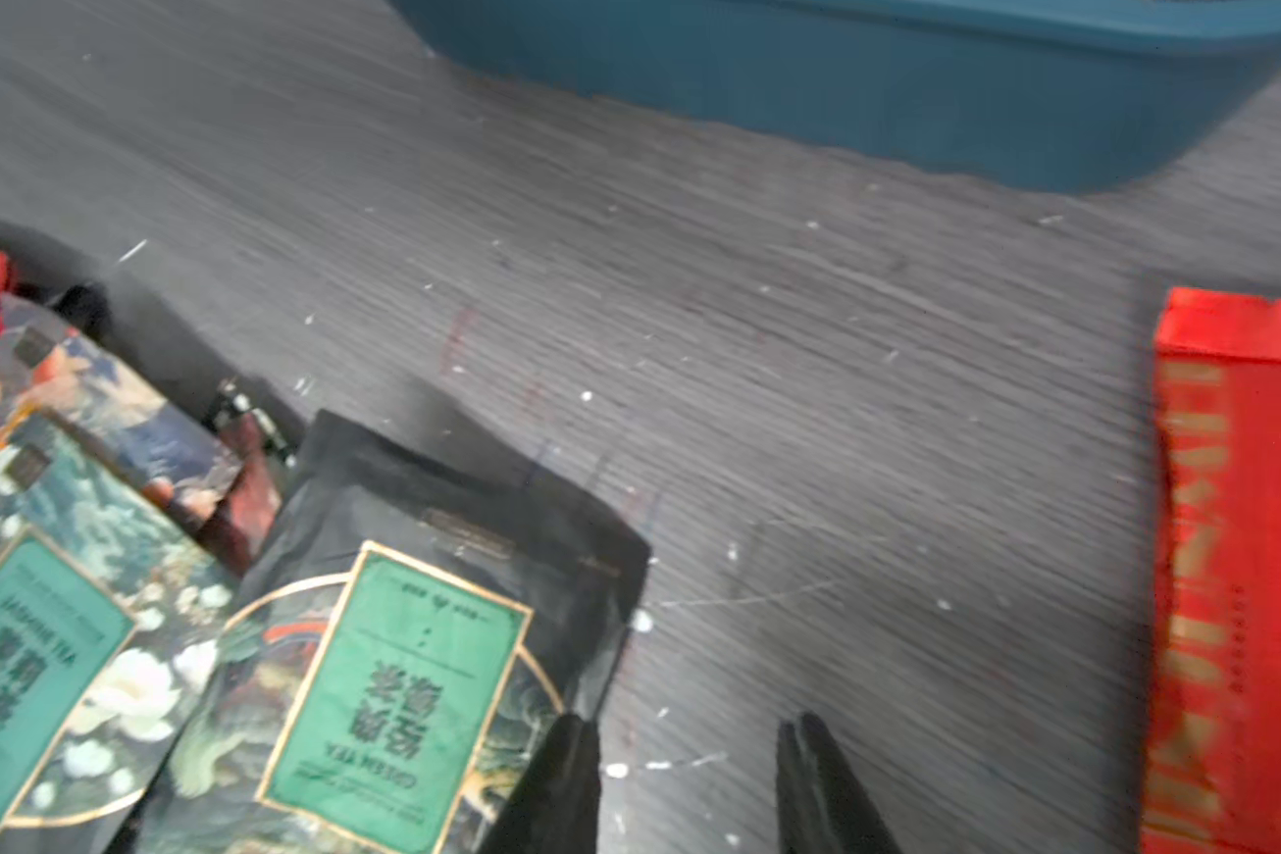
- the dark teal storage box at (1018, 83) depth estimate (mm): 113
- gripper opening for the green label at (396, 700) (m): 0.036
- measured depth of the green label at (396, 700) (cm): 12.7
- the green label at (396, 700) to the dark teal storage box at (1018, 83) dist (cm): 15.5
